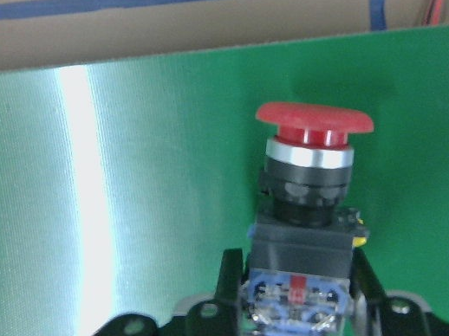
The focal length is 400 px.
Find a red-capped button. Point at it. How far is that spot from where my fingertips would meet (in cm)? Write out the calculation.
Where the fingertips would meet: at (292, 274), depth ≈ 16.0 cm
Red-capped button: at (306, 124), depth ≈ 13.4 cm
Forward = object depth − fingertip depth = 13.4 − 16.0 = -2.6 cm
Right of the fingertips ≈ 0.3 cm
Down from the fingertips ≈ -6.0 cm
Straight-line distance = √(forward² + right² + down²) = √((-2.6)² + 0.3² + (-6.0)²) = 6.5 cm
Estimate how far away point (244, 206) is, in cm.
17.6
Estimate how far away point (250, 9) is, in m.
0.239
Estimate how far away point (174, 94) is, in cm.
17.3
